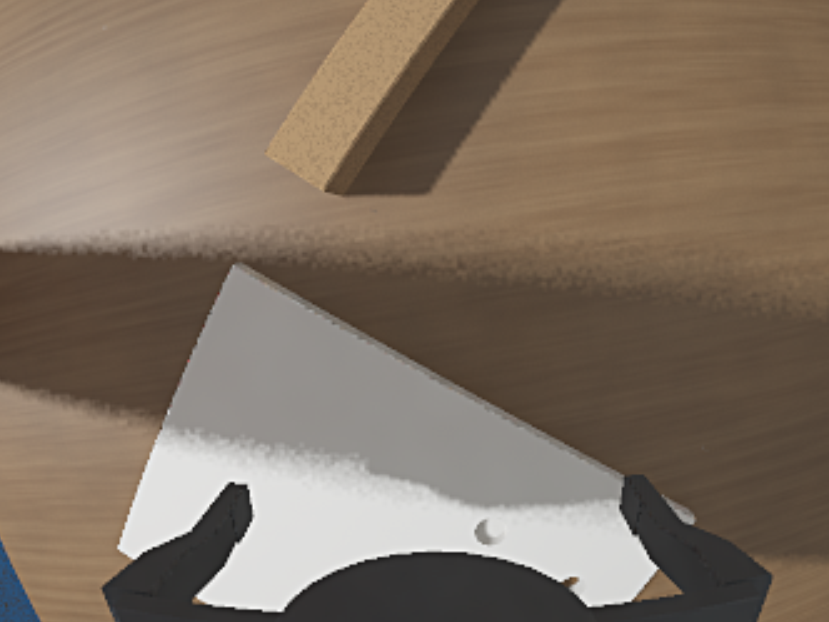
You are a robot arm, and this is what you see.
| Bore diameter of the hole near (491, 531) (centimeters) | 1.3 |
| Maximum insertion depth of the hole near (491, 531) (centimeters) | 0.5 |
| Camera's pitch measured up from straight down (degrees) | 9 |
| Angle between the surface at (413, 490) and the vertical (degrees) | 90 |
